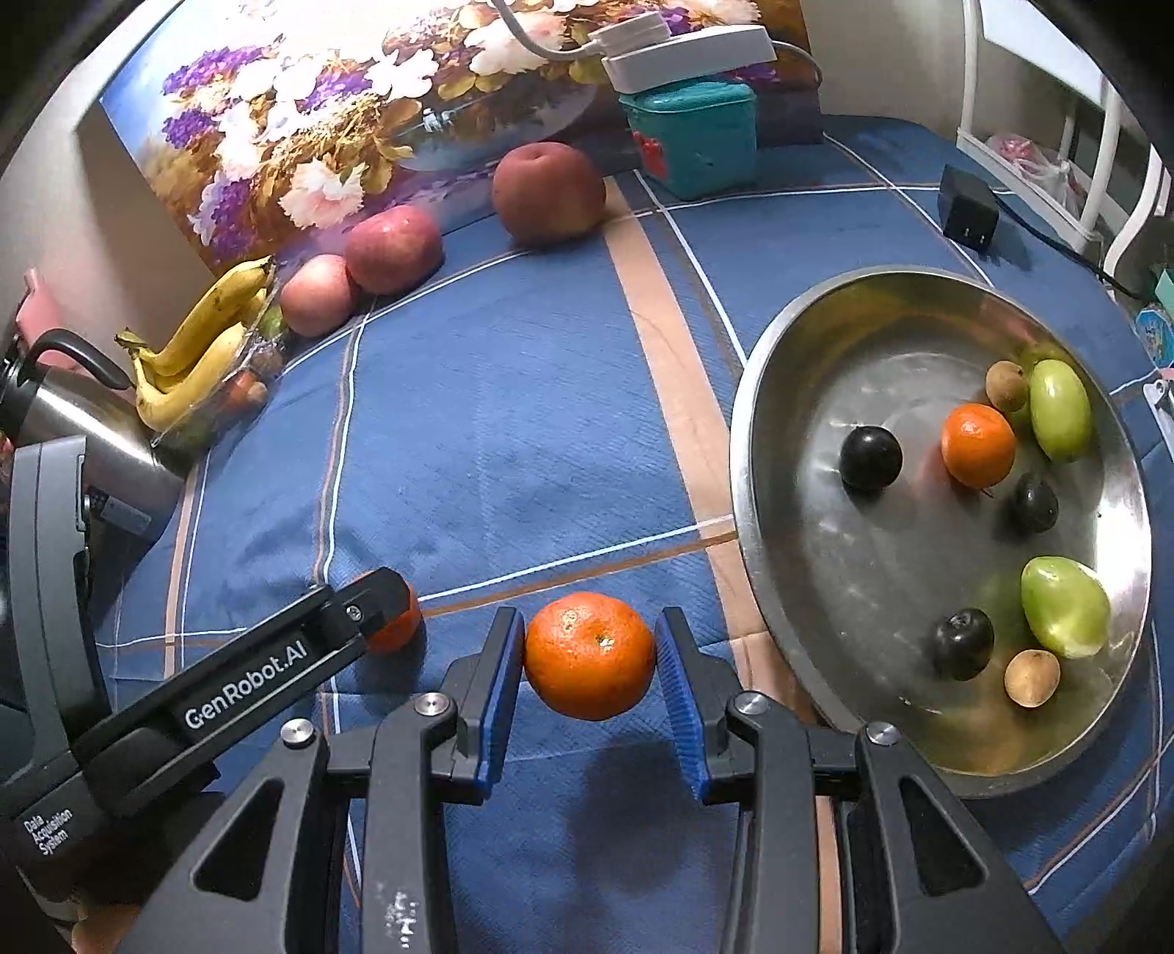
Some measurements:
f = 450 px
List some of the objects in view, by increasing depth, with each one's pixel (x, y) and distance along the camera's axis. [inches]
black plum: [871, 457]; 5.8 in
red apple: [544, 193]; 9.2 in
red apple: [392, 251]; 10.6 in
yellow banana: [249, 313]; 11.2 in
red apple: [318, 299]; 11.4 in
green fruit: [271, 323]; 11.9 in

